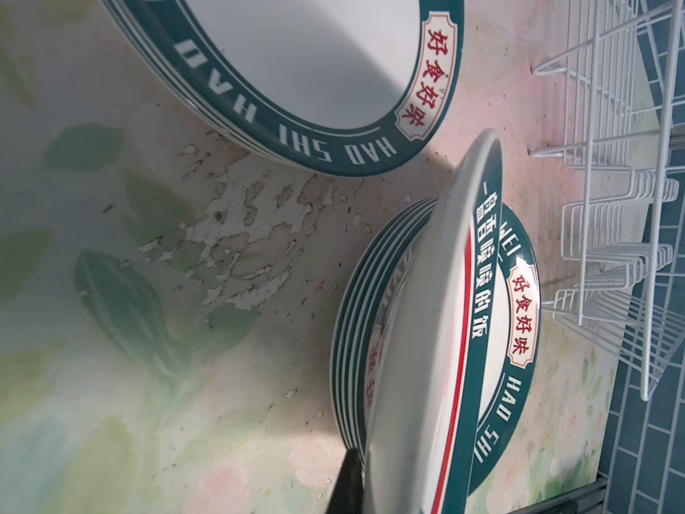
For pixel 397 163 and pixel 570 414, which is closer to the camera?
pixel 397 163

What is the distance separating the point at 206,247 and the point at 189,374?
0.058 meters

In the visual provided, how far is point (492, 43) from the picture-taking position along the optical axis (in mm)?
279

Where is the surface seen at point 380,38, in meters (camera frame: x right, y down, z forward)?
(0.021, -0.110, 0.178)

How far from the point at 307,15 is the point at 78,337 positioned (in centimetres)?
16.4

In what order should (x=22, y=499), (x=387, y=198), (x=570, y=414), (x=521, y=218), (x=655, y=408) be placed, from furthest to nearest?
(x=655, y=408) → (x=570, y=414) → (x=521, y=218) → (x=387, y=198) → (x=22, y=499)

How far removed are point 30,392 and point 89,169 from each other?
0.083 metres

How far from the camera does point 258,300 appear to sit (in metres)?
0.175

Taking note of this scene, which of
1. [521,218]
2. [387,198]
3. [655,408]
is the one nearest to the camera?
[387,198]

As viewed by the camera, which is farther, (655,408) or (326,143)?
(655,408)

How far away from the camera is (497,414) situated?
0.249 meters

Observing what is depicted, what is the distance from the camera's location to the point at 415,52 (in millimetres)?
187

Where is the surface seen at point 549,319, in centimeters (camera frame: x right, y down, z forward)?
(27.0, 7.7, 38.6)

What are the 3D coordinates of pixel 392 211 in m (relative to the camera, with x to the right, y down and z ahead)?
(0.036, -0.029, 0.225)

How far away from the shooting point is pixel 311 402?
0.643 feet

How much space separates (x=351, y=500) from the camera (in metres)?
0.070

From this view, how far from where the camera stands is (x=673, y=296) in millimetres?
601

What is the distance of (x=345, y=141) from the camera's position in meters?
0.158

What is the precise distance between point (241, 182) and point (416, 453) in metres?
0.140

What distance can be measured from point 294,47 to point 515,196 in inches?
10.28

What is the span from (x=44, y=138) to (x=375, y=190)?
0.512 ft

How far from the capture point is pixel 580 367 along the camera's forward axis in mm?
465

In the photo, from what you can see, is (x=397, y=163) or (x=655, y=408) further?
(x=655, y=408)
